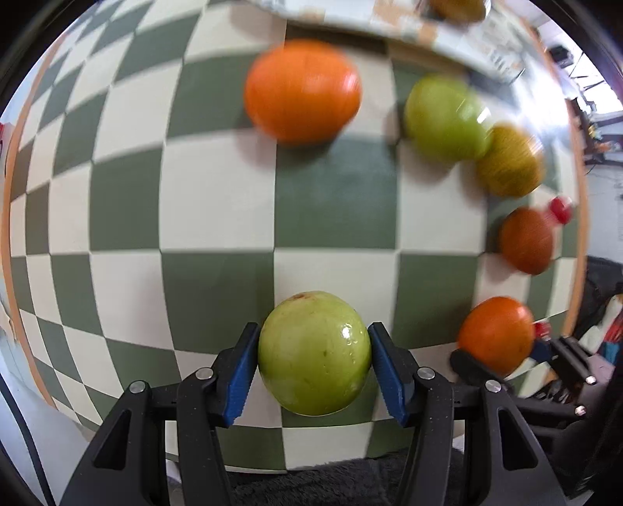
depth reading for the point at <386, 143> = 141 mm.
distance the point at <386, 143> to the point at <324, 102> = 66 mm.
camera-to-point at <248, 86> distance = 91 mm.
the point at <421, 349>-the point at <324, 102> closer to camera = The point at <324, 102>.
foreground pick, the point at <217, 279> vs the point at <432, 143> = The point at <432, 143>.
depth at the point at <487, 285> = 164 mm.
